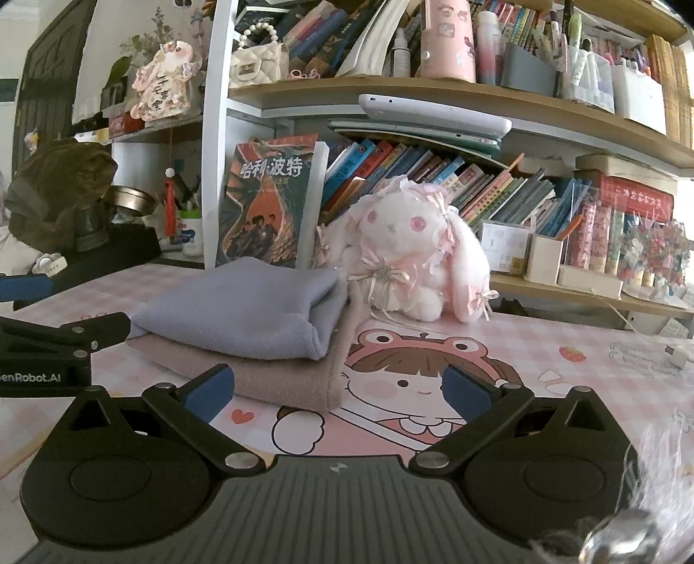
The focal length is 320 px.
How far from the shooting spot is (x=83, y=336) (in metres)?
0.121

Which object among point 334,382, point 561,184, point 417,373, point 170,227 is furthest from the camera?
point 170,227

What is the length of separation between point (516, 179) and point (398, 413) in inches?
17.23

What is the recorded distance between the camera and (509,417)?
0.066m

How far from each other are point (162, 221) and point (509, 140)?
78.1 cm

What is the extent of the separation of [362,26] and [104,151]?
23.74 inches

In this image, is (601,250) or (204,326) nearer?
(204,326)

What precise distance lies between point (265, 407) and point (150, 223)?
2.119 feet

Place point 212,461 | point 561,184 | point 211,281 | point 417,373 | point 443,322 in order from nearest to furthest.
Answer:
1. point 212,461
2. point 417,373
3. point 211,281
4. point 443,322
5. point 561,184

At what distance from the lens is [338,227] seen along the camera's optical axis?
0.457 metres

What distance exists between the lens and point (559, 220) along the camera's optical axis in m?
0.439

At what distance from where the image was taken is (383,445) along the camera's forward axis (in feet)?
0.640

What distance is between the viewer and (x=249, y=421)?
8.31 inches

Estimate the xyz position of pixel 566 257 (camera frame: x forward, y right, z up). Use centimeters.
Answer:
(43.2, 37.9, 5.2)

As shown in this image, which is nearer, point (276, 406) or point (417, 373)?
point (276, 406)

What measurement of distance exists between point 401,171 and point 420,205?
0.169 m

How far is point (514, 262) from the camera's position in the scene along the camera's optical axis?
18.35 inches

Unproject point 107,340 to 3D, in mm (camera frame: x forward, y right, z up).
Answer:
(142, -123, -28)

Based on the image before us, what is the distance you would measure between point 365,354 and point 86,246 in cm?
56.9

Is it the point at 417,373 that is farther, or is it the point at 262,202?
the point at 262,202

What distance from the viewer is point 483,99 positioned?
1.280 feet

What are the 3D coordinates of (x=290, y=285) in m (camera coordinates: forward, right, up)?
(0.339, -0.047, 0.004)

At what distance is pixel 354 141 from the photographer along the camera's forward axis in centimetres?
51.6
